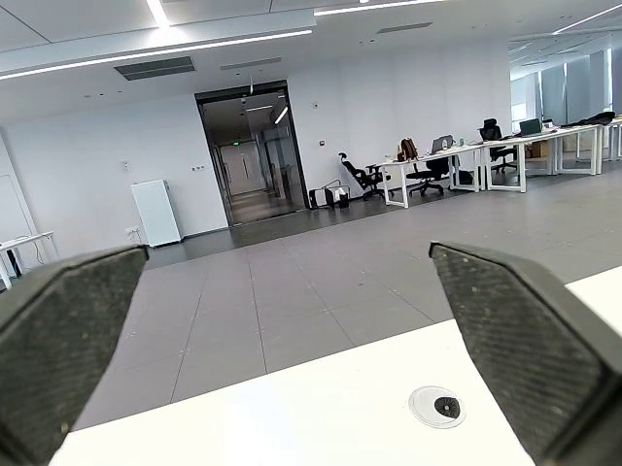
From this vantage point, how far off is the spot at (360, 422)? Close to 34.2 cm.
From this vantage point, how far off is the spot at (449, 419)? Close to 32.3 cm.
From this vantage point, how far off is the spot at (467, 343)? Close to 8.0 cm.
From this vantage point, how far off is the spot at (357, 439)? Close to 32.1 cm.
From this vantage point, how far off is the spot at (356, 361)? Close to 44.3 cm.
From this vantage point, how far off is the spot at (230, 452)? Close to 33.4 cm.
